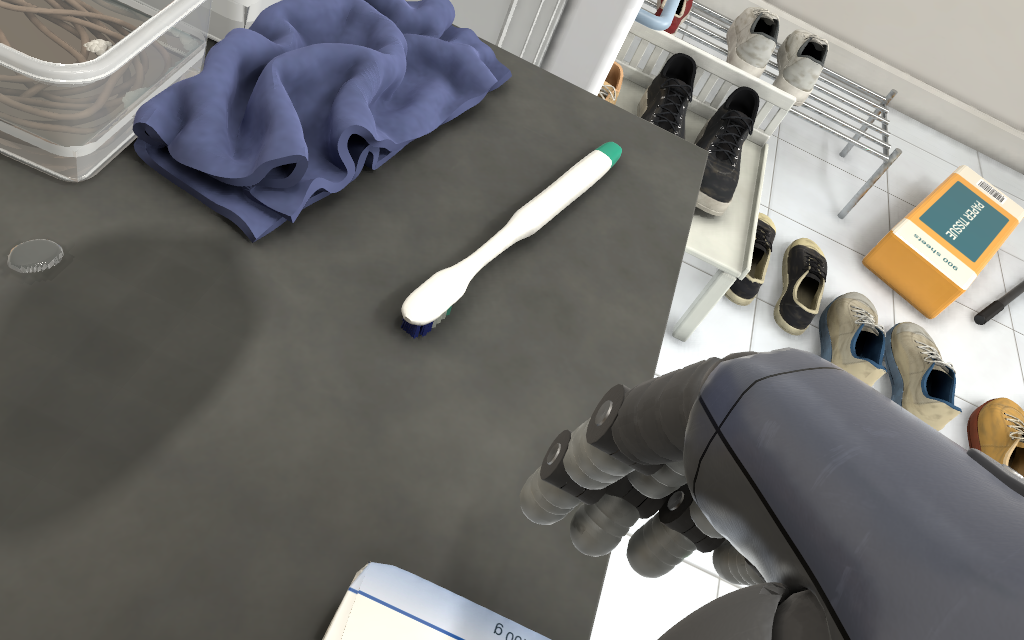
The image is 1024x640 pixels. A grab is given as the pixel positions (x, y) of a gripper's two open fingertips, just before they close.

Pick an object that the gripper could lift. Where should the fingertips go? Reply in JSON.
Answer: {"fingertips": [[496, 207], [555, 250]]}

